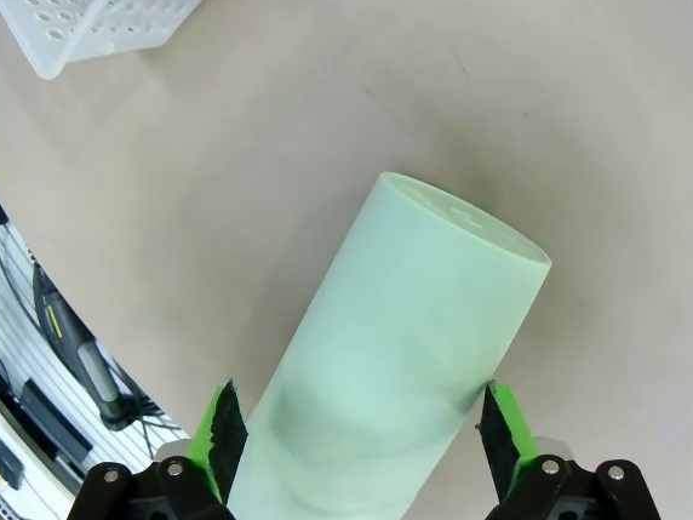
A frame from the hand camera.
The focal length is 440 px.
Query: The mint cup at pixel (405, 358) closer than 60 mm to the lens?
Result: No.
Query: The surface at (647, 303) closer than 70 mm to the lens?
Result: No.
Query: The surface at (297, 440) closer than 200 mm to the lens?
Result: Yes.
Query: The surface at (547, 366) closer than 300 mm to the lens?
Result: Yes.
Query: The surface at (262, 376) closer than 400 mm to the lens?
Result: Yes.
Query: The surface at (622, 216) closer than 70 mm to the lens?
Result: No.
